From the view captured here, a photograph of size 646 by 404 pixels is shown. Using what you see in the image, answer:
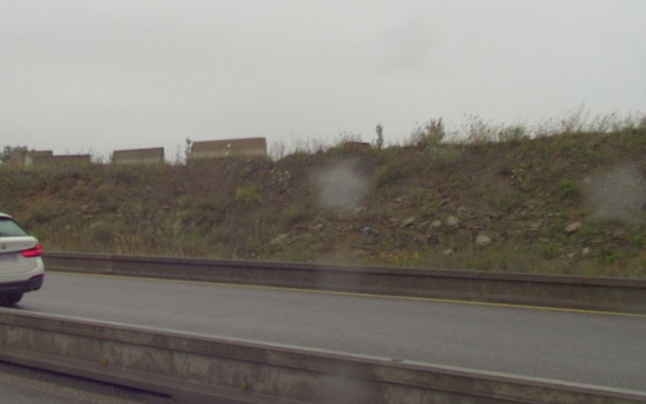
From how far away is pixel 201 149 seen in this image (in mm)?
31638

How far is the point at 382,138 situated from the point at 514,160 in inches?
180

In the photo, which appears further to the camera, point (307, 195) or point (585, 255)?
point (307, 195)

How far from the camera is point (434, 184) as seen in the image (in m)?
23.3

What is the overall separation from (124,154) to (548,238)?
20.9 metres

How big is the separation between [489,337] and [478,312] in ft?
7.06

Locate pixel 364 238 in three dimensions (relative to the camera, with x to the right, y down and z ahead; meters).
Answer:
(1.09, 0.99, 22.27)

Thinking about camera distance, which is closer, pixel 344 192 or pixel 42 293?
pixel 42 293

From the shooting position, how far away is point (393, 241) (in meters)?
21.6

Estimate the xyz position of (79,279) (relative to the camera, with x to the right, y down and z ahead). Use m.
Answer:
(-3.00, 0.93, 9.33)

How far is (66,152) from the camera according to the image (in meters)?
33.4

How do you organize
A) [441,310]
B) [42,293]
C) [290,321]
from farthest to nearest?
[441,310], [290,321], [42,293]

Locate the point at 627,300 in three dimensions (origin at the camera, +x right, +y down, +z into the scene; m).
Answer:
(4.11, 1.32, 11.66)

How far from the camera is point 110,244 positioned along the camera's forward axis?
9.89m

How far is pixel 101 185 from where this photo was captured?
29.7m

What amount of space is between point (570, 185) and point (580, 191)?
0.32 metres

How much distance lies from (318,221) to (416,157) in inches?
154

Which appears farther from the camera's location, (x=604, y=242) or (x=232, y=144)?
(x=232, y=144)

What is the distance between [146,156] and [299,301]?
74.3 ft

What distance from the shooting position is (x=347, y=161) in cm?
2640

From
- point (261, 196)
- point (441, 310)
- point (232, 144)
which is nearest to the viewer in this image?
point (441, 310)

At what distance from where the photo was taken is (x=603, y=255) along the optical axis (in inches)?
720

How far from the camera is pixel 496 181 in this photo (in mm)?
22453
